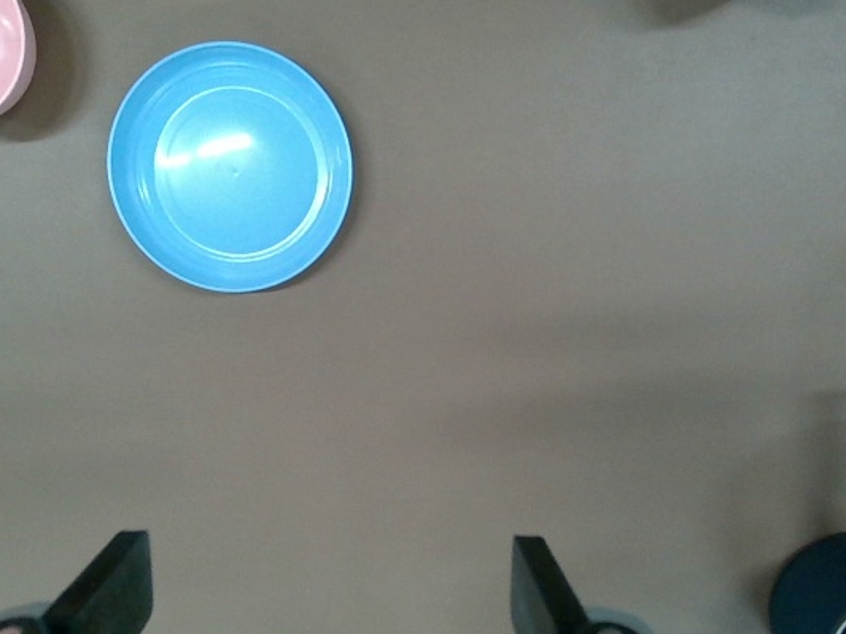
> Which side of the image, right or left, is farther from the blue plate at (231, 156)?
right
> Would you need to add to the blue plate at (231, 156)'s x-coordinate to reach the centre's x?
yes
